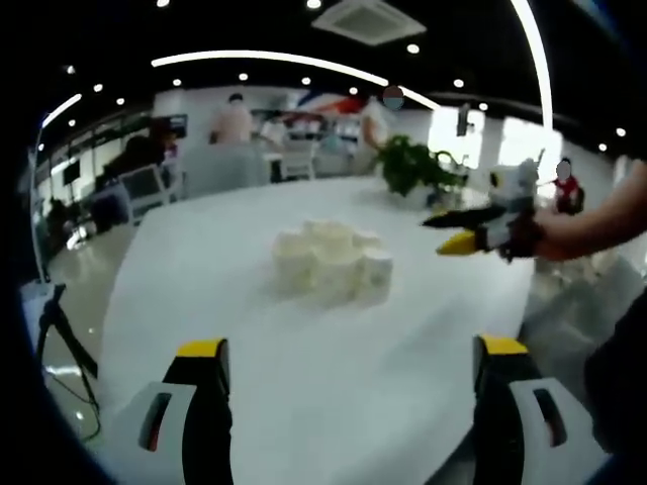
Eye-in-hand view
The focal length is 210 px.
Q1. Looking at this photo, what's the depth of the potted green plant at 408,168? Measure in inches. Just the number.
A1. 29.8

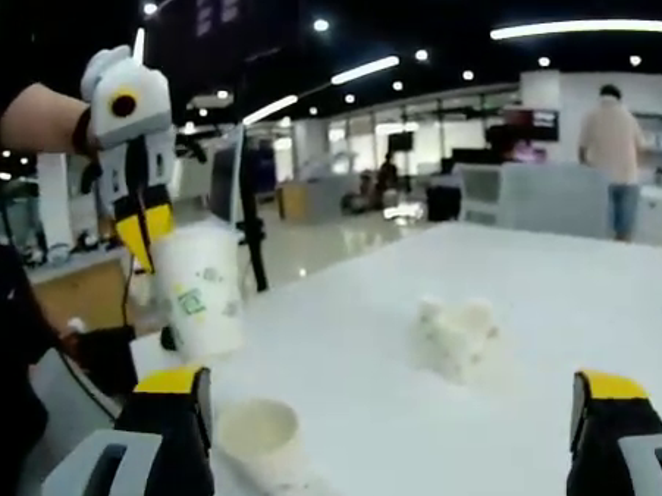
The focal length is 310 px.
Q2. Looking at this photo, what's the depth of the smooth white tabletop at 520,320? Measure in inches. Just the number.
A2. 18.0

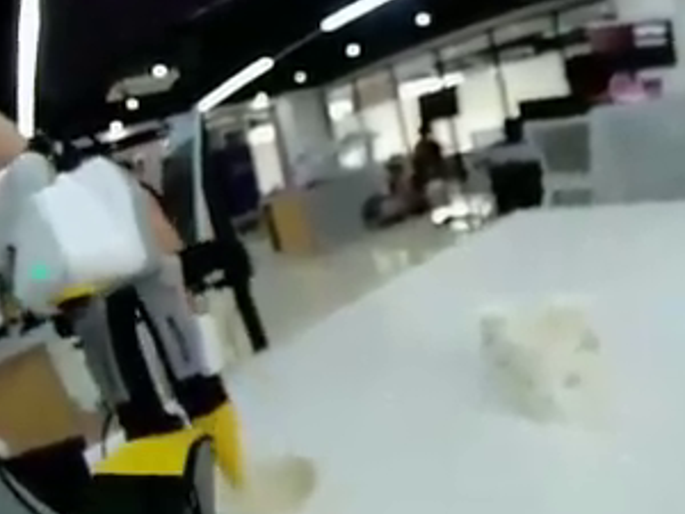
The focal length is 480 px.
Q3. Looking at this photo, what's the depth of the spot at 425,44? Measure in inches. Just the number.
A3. 214.7

